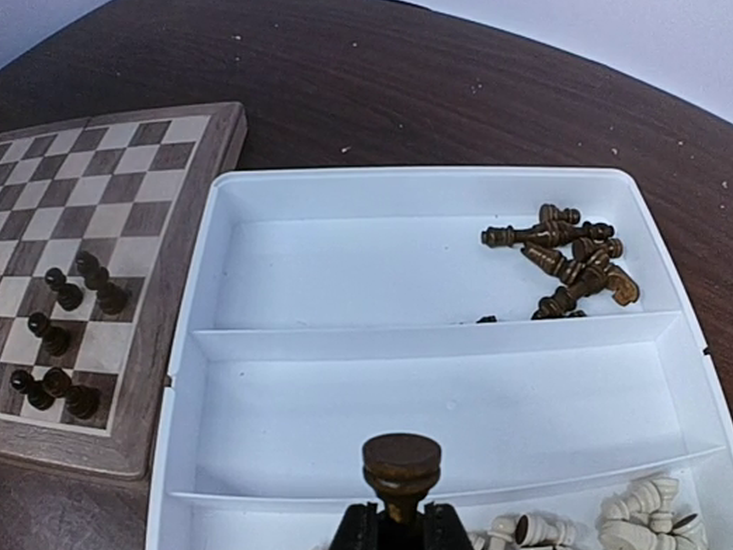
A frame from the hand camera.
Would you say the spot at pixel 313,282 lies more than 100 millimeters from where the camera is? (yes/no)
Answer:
yes
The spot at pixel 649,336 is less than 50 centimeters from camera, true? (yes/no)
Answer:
yes
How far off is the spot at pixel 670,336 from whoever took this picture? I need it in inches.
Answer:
9.0 inches
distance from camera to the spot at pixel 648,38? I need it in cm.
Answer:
42.0 centimeters
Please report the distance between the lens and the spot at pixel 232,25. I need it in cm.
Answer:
50.6 centimeters
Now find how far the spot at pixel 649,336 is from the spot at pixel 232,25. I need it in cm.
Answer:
53.8 centimeters
